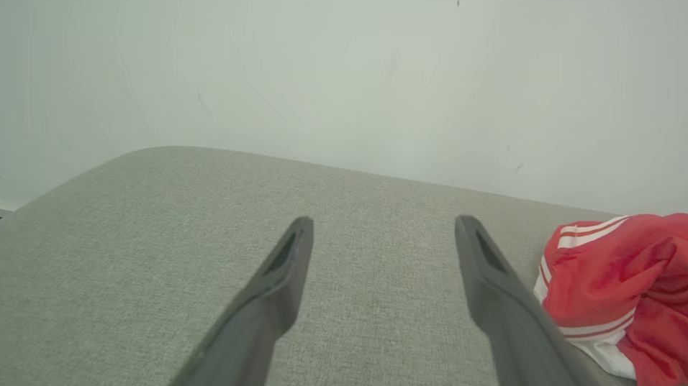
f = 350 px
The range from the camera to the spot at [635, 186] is 61.1 cm.
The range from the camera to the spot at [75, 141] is 72.2 cm.
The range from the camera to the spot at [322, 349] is 22.3 cm.
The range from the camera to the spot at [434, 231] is 35.8 cm.
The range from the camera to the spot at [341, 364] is 21.5 cm.
